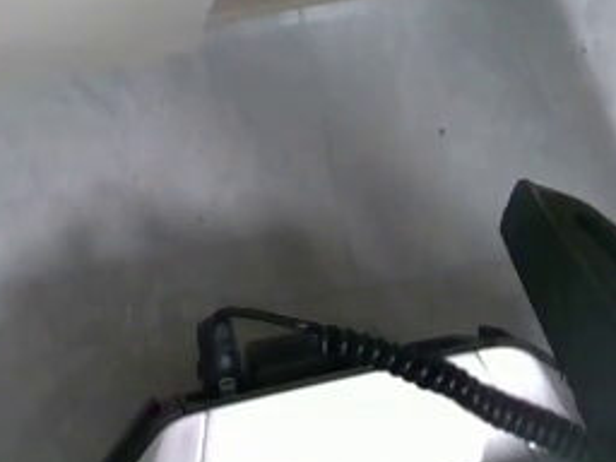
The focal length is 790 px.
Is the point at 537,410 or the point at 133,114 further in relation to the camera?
the point at 133,114

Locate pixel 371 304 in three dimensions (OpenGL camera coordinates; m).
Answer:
(0.056, -0.068, -0.757)

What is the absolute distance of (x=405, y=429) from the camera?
0.515 metres

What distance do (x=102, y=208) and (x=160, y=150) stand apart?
75mm

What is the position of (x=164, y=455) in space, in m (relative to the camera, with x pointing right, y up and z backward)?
(-0.087, -0.137, -0.468)

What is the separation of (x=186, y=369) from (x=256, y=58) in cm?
29.5

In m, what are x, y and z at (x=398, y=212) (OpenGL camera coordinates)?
(0.081, 0.017, -0.768)

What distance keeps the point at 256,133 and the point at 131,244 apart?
155mm

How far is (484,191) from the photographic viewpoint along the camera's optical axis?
79.1 cm

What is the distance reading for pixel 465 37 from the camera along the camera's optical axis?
0.794m

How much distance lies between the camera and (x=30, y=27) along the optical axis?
1.477ft

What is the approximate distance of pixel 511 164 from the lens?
0.799 metres

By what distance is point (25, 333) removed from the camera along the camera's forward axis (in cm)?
67.2

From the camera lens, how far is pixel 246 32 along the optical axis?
736 mm

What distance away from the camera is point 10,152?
67.0 cm

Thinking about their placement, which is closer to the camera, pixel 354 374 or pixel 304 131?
pixel 354 374

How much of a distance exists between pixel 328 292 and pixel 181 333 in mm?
143

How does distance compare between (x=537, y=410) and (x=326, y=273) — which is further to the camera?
(x=326, y=273)

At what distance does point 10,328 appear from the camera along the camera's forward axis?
66.8 cm

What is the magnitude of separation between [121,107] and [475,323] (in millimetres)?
390

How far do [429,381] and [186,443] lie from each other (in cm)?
15.7
